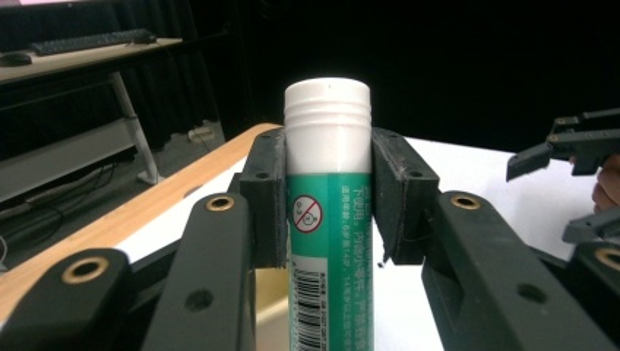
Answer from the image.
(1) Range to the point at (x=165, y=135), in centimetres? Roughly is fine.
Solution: Around 210 centimetres.
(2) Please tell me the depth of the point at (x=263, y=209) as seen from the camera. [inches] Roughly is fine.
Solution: Somewhere near 3 inches.
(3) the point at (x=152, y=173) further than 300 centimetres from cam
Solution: no
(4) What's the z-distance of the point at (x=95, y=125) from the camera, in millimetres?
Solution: The point at (x=95, y=125) sits about 1505 millimetres away.
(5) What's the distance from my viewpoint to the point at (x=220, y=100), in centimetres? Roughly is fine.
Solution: It's about 147 centimetres away.
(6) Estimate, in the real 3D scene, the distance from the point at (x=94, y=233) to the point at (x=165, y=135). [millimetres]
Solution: They're about 1874 millimetres apart.
